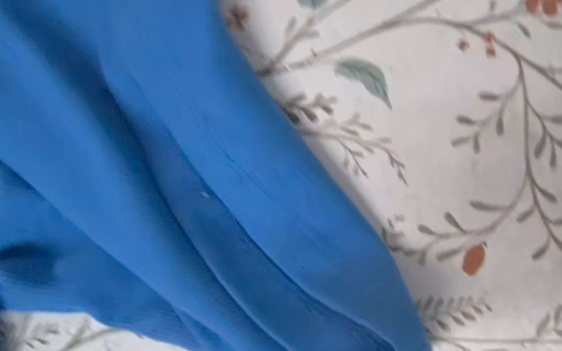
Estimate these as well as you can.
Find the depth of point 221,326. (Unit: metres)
0.184 metres
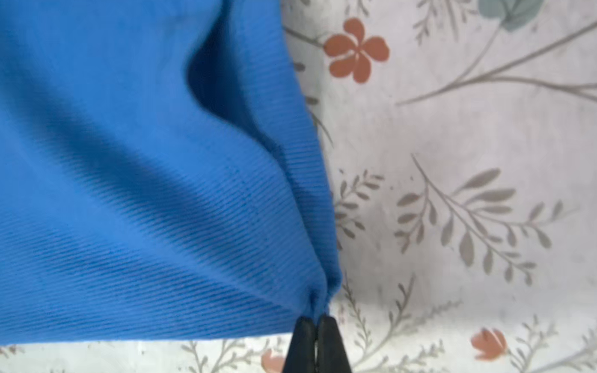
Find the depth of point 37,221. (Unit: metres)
0.120 metres
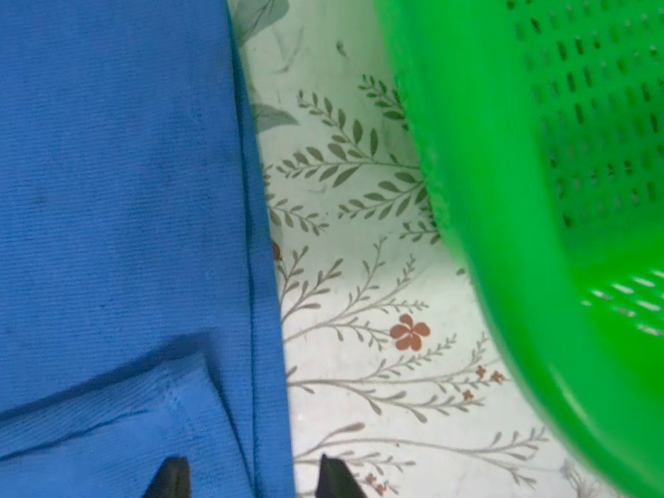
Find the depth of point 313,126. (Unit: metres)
0.161 metres
